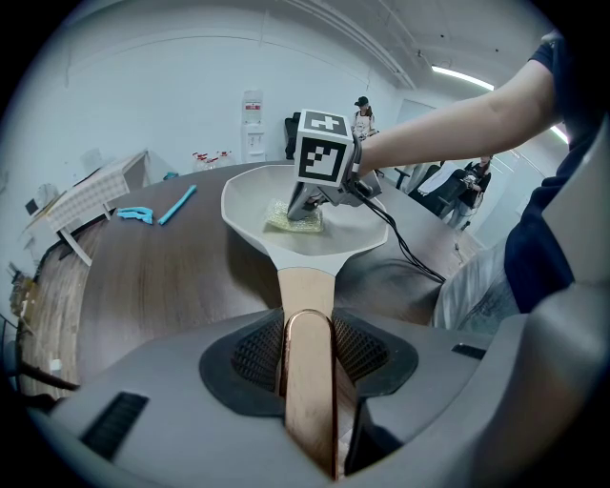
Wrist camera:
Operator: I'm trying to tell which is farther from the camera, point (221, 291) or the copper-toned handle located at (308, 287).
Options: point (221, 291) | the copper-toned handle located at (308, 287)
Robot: point (221, 291)
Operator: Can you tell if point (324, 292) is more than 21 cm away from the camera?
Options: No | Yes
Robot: No
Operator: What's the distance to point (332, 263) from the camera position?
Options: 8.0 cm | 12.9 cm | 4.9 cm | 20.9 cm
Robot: 12.9 cm
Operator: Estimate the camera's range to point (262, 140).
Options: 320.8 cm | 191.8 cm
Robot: 191.8 cm
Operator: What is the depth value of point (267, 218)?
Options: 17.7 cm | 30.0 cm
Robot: 30.0 cm
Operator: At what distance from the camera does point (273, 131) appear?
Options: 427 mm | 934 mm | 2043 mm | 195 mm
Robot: 2043 mm
